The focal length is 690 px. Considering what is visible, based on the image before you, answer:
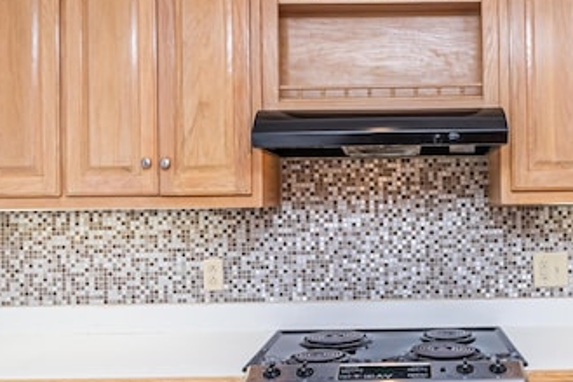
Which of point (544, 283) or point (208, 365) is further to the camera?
point (544, 283)

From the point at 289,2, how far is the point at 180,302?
106 centimetres

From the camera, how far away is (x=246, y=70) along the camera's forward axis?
84.7 inches

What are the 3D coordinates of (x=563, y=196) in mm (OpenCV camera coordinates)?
(841, 14, 2016)

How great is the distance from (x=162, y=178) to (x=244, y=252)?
42 centimetres

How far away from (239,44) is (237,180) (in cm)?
41

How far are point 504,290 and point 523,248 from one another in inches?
6.2

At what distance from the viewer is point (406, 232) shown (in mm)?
2347

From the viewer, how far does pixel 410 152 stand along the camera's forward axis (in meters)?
2.21

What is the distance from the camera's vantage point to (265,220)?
7.94ft

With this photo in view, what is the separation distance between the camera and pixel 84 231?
2.49 meters

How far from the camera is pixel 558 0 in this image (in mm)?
2032

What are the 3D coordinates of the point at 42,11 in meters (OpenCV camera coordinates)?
(-0.72, -0.53, 2.24)

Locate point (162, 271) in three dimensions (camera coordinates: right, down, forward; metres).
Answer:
(-0.41, 0.28, 2.46)

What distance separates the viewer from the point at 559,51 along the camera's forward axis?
79.6 inches

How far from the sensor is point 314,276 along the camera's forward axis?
239 cm

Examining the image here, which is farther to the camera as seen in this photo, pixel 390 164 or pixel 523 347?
pixel 390 164

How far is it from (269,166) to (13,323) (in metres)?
1.04

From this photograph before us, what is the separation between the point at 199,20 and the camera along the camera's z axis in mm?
2180

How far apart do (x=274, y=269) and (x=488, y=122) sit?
2.99ft
